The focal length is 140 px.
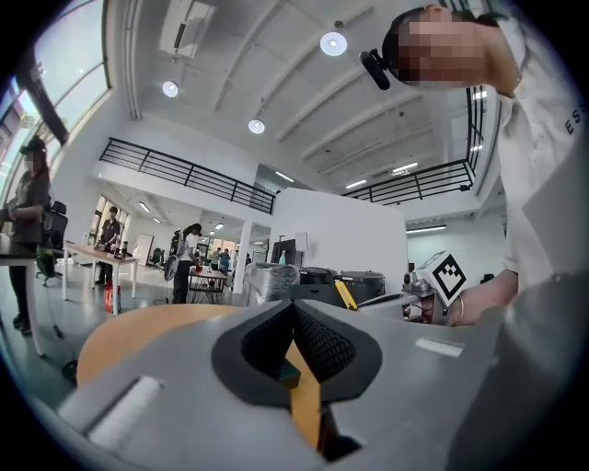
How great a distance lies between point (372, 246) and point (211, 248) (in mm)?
8568

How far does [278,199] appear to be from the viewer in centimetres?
493.1

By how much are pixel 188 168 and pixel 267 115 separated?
3407mm

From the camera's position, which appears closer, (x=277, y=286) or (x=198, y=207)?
(x=277, y=286)

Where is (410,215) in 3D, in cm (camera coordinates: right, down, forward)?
(307.0, -49.3, 303.6)

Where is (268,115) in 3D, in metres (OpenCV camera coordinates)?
(-0.985, -4.436, 4.198)

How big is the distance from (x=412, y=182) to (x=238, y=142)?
600.4 centimetres

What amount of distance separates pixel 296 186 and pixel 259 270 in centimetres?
612.6

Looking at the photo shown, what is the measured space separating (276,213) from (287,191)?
0.848m

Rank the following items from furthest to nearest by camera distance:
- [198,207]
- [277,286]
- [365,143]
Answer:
[365,143], [198,207], [277,286]

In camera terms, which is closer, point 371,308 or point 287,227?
point 371,308

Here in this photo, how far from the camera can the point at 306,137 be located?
521.9 centimetres

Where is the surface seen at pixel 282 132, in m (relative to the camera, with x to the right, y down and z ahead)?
(-0.518, -4.155, 4.935)

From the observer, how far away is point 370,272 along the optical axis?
1520mm

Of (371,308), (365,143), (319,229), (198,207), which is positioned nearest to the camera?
(371,308)

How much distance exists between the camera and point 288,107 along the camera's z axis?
12.722ft

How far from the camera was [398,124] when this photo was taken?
3.666 m

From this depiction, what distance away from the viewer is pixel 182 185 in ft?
10.510

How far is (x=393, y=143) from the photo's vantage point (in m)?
4.432

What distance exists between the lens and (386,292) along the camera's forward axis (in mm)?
1755

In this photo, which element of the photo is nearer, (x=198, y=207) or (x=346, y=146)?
(x=198, y=207)

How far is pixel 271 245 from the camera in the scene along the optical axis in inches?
161.65

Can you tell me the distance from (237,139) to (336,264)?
545.7 cm
